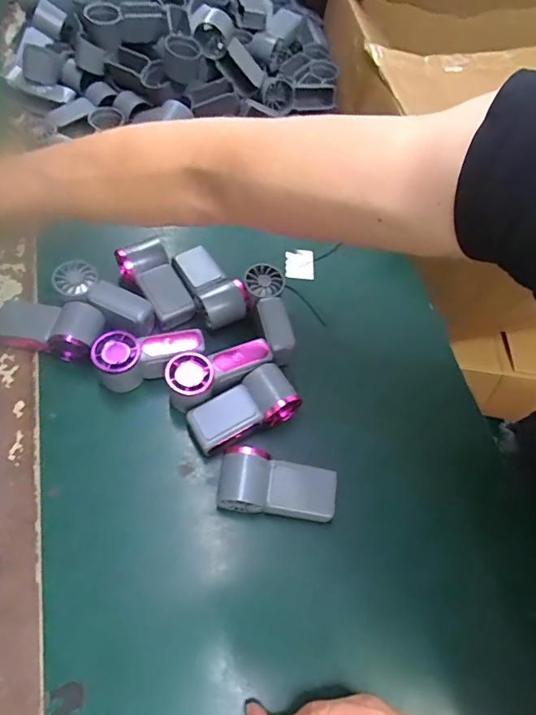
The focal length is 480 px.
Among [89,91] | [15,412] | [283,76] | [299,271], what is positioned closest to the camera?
[15,412]

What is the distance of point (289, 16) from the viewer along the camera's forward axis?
0.67m

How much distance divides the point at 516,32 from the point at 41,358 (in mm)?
1002

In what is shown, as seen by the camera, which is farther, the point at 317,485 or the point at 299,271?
the point at 299,271

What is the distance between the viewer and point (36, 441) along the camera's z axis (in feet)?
1.32

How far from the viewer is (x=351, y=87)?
629 mm

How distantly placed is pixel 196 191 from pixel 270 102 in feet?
1.03

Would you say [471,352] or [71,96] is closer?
[71,96]

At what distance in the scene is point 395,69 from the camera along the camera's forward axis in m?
0.56

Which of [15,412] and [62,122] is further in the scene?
[62,122]

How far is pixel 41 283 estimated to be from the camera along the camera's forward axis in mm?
475

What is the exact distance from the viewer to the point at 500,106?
216mm

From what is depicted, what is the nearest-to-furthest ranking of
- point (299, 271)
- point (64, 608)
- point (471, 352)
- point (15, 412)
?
point (64, 608) < point (15, 412) < point (299, 271) < point (471, 352)

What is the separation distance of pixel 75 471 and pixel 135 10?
528 mm

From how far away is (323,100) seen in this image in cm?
60.1

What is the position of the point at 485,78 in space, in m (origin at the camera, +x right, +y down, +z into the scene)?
(0.282, -0.362, 0.621)

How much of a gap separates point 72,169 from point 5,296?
0.579 ft

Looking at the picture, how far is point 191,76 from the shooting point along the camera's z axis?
57.7 centimetres

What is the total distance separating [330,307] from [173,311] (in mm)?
163

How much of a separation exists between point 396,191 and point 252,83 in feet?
1.32

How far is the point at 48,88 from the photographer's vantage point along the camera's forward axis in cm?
57.4

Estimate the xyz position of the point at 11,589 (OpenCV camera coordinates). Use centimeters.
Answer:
(-18.5, 16.8, 34.6)

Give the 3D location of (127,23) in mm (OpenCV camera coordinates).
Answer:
(-162, -386, 554)
